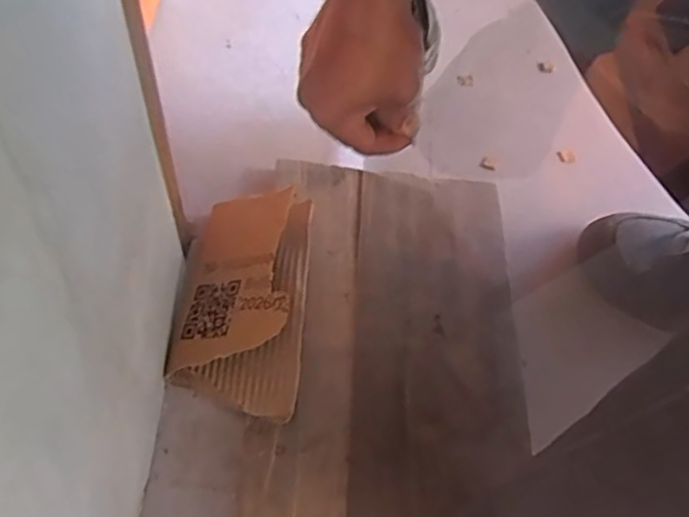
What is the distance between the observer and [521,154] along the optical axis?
2.271 feet

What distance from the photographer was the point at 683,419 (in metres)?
0.322

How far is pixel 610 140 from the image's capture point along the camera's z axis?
697 mm

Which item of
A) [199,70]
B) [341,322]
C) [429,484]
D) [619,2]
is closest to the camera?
[619,2]

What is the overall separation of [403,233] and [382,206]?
0.037 metres

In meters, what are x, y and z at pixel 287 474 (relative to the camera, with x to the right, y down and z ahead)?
(-0.042, 0.160, 0.469)

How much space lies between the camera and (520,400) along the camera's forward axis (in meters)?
0.518

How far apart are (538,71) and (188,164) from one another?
16.88 inches

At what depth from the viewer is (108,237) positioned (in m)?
0.356

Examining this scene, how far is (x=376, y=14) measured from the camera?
383 millimetres

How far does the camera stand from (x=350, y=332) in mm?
529

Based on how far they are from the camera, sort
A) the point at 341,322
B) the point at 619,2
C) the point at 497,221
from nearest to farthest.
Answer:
the point at 619,2, the point at 341,322, the point at 497,221

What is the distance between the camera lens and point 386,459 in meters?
0.481

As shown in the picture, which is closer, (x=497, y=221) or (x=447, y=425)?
(x=447, y=425)

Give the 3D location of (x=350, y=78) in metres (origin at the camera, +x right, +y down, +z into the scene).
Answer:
(0.004, -0.112, 0.396)

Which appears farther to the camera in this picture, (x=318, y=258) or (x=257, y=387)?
(x=318, y=258)

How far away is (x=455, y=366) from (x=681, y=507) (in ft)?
0.813

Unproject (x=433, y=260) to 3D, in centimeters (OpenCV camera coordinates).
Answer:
(8.1, 0.2, 57.3)

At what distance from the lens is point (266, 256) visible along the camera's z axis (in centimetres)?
51.3

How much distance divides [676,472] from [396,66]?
0.273 metres

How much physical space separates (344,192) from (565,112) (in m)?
0.291

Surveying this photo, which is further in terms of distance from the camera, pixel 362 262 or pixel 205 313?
pixel 362 262

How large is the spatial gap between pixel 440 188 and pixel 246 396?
28.3cm
